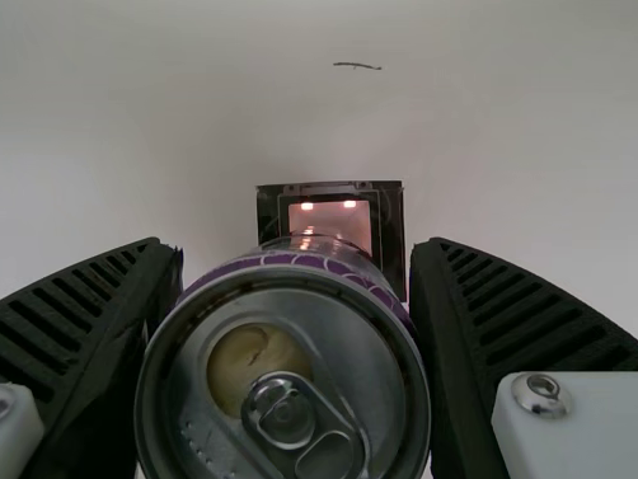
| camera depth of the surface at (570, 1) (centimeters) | 23 |
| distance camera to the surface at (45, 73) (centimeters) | 24 |
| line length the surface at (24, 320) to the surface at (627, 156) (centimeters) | 25 |
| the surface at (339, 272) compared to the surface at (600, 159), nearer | surface at (339, 272) |
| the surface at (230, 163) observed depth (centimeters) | 24 |
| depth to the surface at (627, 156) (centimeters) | 23 |
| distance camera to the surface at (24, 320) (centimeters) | 9 |
